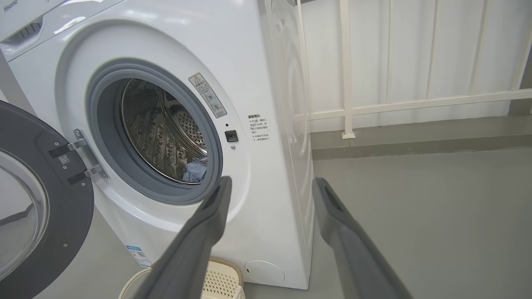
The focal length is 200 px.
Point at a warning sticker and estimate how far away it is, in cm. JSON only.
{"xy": [202, 86], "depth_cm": 34.7}
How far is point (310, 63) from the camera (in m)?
1.01
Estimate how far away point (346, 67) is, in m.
0.95
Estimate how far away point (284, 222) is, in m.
0.41
